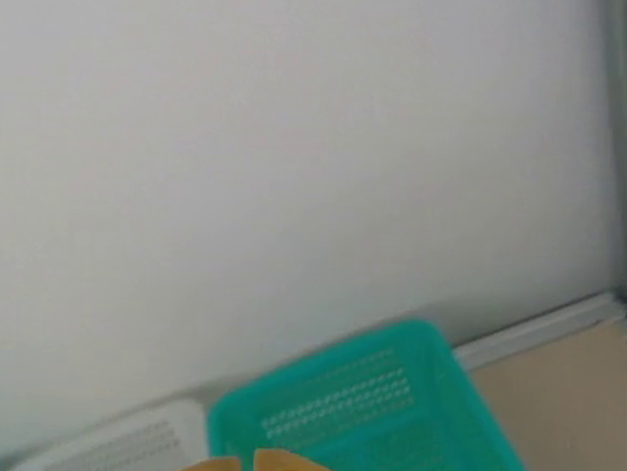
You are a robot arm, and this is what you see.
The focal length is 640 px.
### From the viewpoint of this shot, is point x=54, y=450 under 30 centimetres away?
no

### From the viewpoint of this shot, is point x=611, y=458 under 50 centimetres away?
no

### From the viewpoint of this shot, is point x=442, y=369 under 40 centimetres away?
no

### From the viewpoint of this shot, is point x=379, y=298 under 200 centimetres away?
yes

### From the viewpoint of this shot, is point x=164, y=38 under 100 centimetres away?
yes

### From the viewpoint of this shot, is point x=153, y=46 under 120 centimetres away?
yes

